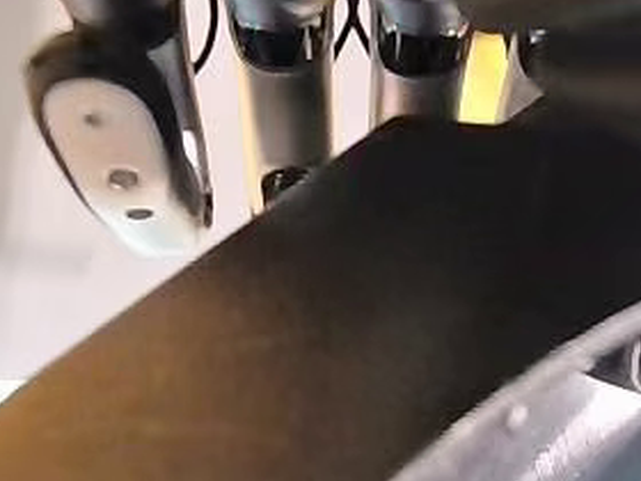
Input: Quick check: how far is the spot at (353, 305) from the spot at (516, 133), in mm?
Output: Looks like 27 mm.
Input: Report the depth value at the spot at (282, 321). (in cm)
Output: The camera is 6.3 cm from the spot at (282, 321).
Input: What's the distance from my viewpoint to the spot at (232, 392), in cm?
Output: I'd estimate 5.9 cm.
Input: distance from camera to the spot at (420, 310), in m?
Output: Looks like 0.062 m.
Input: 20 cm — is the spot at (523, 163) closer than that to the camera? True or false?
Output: True
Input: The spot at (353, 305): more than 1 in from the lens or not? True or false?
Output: True
